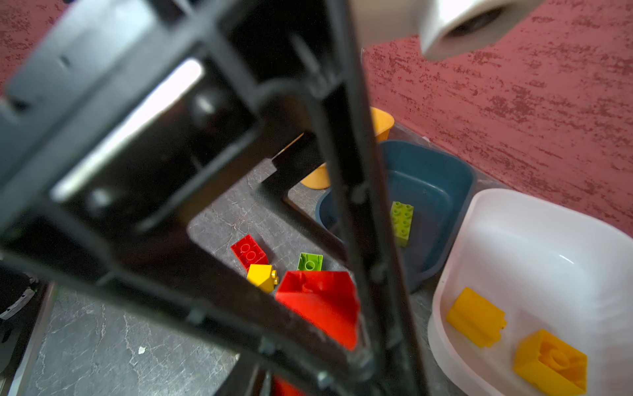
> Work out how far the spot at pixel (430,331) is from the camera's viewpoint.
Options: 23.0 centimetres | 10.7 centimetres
23.0 centimetres
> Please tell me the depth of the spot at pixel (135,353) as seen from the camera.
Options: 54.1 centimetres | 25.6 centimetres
25.6 centimetres
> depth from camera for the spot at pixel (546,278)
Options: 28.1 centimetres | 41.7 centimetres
28.1 centimetres
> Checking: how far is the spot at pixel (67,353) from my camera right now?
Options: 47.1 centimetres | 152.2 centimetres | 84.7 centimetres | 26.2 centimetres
26.2 centimetres
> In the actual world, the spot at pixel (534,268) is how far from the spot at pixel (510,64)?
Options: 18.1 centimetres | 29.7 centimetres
29.7 centimetres
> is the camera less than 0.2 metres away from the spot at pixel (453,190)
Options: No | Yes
No
